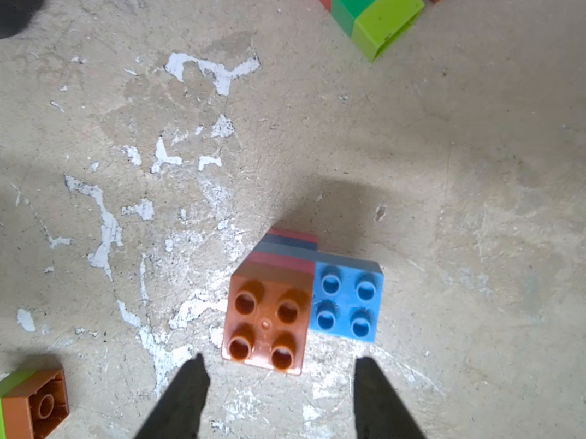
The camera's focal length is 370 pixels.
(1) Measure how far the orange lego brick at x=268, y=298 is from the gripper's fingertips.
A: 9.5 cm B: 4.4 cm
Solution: B
